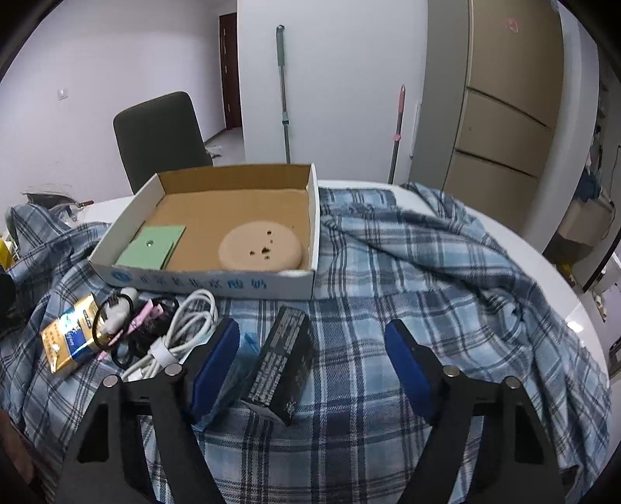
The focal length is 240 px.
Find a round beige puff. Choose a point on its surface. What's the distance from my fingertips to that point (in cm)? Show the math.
Where the fingertips would meet: at (311, 324), depth ≈ 12.9 cm
Round beige puff: at (259, 245), depth ≈ 22.2 cm
Ahead = object depth - fingertip depth = 22.2 - 12.9 = 9.3 cm
Right of the fingertips ≈ -4.8 cm
Down from the fingertips ≈ -4.9 cm
Distance = sqrt(ahead^2 + right^2 + down^2) = sqrt(9.3^2 + (-4.8)^2 + (-4.9)^2) = 11.6 cm
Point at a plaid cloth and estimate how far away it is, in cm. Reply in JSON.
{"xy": [436, 271], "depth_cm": 22.4}
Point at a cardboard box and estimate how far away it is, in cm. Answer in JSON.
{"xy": [210, 200], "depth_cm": 30.2}
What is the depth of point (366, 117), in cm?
105.6
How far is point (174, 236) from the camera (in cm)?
25.0
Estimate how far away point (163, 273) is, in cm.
17.2
